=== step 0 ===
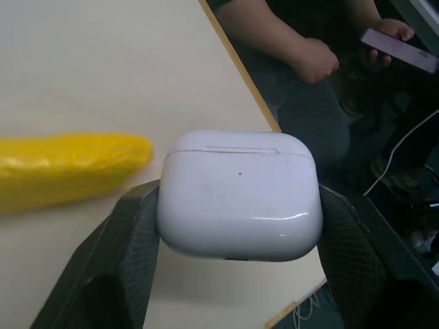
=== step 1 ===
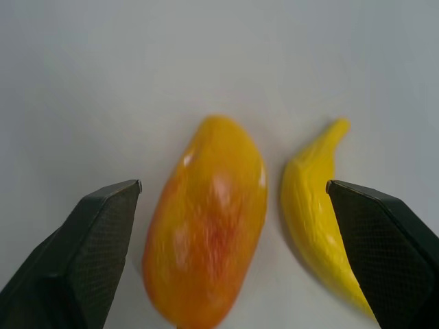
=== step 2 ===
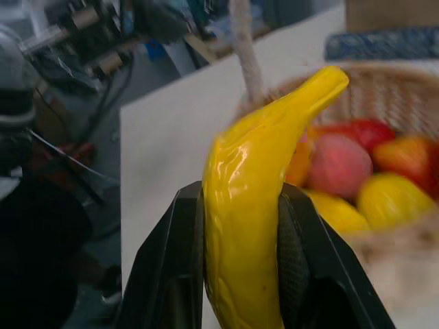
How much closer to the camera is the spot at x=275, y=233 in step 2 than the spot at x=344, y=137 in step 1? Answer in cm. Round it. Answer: 10 cm
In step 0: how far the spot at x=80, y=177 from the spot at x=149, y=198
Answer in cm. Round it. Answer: 5 cm
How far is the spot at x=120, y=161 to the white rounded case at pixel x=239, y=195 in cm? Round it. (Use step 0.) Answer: 6 cm
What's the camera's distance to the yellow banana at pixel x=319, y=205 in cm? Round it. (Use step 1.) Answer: 14 cm
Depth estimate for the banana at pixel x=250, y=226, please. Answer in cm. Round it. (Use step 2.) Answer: 7 cm
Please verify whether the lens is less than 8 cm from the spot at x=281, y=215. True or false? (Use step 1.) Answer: false
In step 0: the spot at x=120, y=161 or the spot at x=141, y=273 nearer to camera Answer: the spot at x=141, y=273
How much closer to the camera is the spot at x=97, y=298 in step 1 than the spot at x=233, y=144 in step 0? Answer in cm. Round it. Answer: 3 cm
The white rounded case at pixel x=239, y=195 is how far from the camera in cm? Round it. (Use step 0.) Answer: 8 cm
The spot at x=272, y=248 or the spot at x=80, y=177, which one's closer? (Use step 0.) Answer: the spot at x=272, y=248
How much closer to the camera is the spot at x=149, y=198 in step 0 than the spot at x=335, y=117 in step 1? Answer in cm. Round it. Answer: 10 cm
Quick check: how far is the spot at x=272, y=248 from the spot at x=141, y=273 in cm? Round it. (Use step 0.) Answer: 4 cm
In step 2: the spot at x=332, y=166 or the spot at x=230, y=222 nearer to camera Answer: the spot at x=230, y=222
